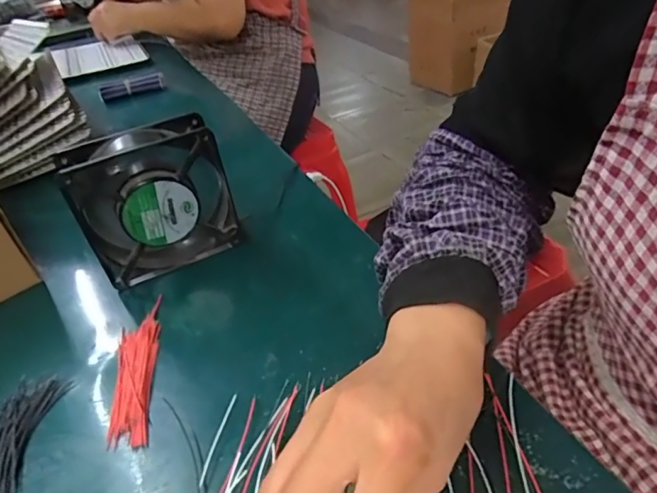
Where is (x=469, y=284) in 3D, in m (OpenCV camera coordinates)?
(0.081, 0.022, 0.286)

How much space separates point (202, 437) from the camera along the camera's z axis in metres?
0.312

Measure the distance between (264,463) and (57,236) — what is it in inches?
18.57

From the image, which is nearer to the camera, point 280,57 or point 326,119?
point 280,57

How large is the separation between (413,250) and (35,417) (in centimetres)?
27.5

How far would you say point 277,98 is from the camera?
1.025 metres

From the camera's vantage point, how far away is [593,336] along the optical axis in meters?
0.388

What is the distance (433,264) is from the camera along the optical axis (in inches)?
11.85

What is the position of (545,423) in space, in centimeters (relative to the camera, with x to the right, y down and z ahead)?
(12.5, 10.2, 28.8)

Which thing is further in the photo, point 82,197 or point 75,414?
point 82,197

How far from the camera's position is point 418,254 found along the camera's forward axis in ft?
1.004

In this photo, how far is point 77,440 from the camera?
323 millimetres

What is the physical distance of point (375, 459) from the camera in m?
0.203

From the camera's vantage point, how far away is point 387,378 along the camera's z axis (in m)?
0.234

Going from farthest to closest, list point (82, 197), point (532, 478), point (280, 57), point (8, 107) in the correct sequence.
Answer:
point (280, 57) → point (8, 107) → point (82, 197) → point (532, 478)

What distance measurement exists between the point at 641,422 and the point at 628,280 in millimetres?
139

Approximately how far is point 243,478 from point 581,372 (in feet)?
0.868

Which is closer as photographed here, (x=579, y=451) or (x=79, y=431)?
(x=579, y=451)

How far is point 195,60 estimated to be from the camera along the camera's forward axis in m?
1.008

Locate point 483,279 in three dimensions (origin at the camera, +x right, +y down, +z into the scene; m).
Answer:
(0.091, 0.019, 0.293)

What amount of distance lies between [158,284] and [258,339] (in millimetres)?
121

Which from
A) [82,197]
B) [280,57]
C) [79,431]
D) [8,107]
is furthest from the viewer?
[280,57]

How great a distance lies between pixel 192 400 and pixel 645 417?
0.299 m
